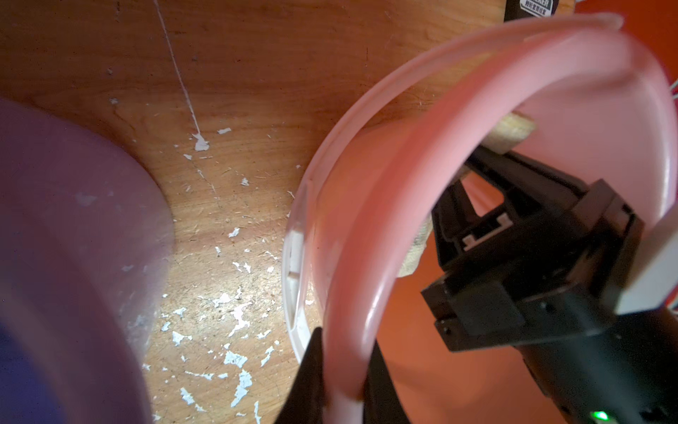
depth of point (210, 330): 8.8 inches
direct distance point (228, 295)–point (274, 54): 8.3 inches
depth of point (331, 359): 2.6 inches
